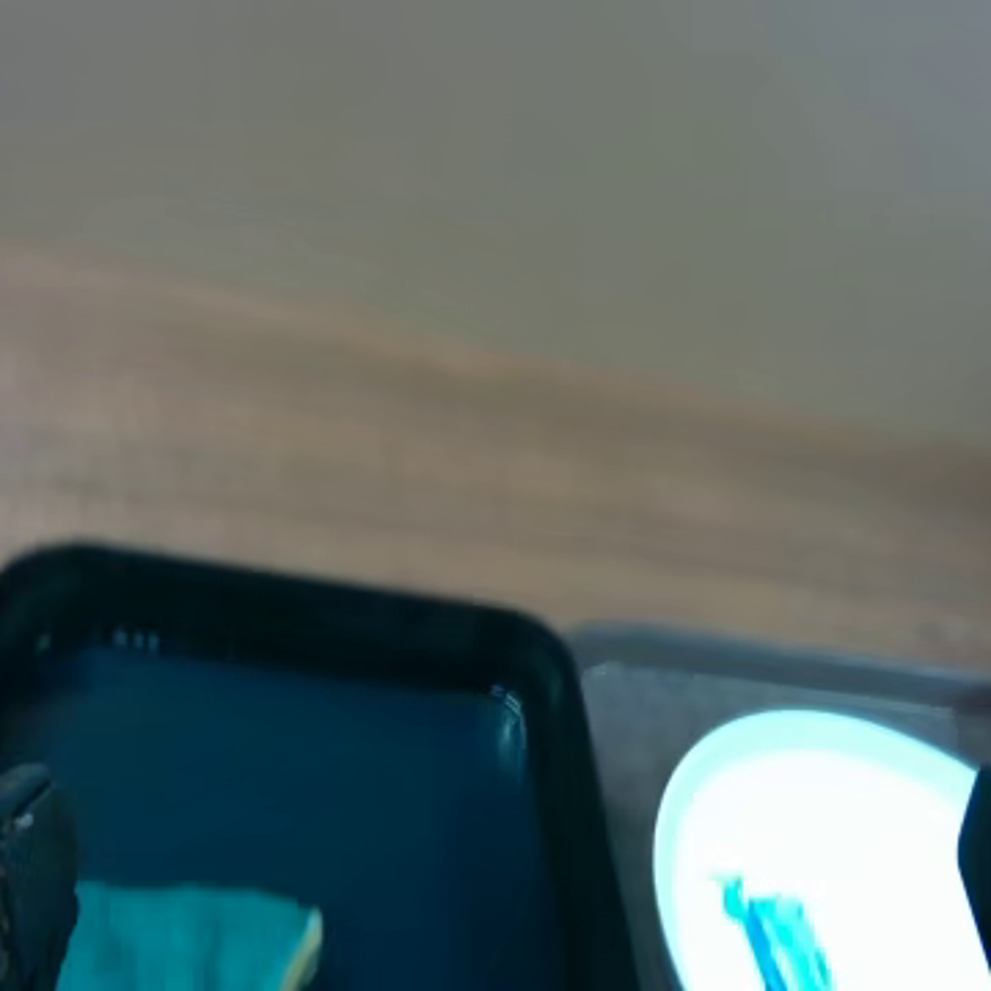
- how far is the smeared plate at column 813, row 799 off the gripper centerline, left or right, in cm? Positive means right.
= +11.3
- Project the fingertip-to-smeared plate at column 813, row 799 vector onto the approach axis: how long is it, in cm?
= 18.5
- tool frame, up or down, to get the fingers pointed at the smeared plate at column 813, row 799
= down
